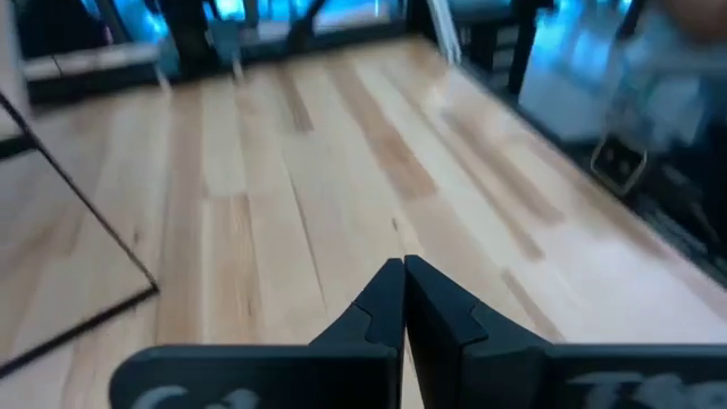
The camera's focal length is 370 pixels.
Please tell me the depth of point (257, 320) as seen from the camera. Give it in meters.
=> 0.268 meters or so.
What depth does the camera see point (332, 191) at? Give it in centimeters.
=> Around 36.2 centimeters.
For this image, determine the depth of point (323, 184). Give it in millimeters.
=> Somewhere near 370 millimeters.
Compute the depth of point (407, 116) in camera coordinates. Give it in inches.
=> About 17.9 inches from the camera.
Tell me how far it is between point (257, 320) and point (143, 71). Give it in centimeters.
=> It comes to 47.1 centimeters.
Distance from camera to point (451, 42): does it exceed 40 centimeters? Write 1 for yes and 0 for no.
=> 1
